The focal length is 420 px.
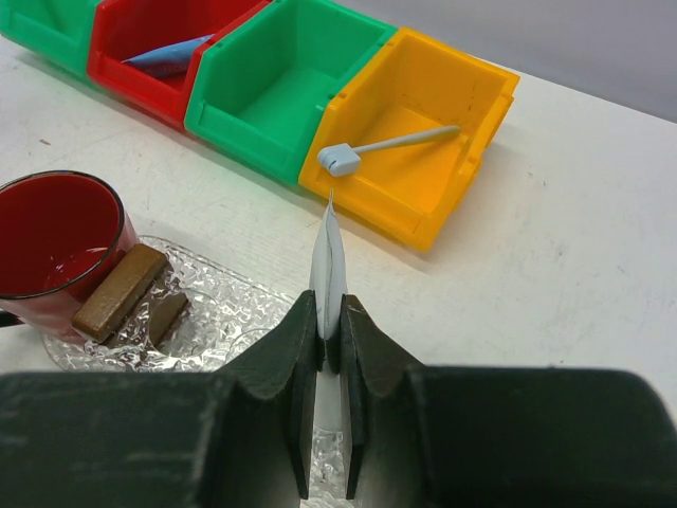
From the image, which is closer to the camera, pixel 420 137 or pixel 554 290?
pixel 554 290

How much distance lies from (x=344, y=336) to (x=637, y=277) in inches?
14.19

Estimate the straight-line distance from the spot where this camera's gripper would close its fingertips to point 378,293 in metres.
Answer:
0.184

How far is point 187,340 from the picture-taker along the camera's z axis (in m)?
0.291

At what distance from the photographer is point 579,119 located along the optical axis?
1.517 ft

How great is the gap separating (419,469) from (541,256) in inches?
14.60

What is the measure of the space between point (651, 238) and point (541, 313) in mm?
150

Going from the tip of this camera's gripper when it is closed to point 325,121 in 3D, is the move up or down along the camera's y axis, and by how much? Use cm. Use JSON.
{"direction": "up", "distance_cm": 12.1}

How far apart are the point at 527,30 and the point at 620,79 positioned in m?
0.127

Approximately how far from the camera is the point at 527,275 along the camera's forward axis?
350 mm

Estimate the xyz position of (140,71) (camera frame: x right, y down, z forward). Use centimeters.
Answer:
(-18.0, -16.6, 37.9)

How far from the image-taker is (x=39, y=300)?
217 mm

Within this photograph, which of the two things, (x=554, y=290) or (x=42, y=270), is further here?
(x=554, y=290)

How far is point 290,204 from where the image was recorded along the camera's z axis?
0.369m

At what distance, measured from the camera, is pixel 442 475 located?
1.13 inches

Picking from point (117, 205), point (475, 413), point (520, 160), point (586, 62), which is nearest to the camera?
point (475, 413)

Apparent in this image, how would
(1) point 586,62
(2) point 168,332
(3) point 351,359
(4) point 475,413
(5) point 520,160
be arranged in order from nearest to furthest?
(4) point 475,413 → (3) point 351,359 → (2) point 168,332 → (5) point 520,160 → (1) point 586,62

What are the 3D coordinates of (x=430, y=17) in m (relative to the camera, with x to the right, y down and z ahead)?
(0.121, -0.305, 0.535)

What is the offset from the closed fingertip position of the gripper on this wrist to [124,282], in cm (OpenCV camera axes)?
(-11.4, -0.2, 8.0)

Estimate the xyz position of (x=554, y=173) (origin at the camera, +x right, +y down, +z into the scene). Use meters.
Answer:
(0.220, -0.080, 0.417)

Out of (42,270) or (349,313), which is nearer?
(349,313)

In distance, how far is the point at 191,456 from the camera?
3.0cm

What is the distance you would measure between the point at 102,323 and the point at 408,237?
214 millimetres

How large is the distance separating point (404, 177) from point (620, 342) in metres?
0.224

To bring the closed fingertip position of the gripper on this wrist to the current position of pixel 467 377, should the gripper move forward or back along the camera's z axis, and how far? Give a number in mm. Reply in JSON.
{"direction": "back", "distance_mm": 116}

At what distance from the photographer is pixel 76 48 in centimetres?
39.2

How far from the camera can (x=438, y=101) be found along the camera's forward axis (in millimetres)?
413
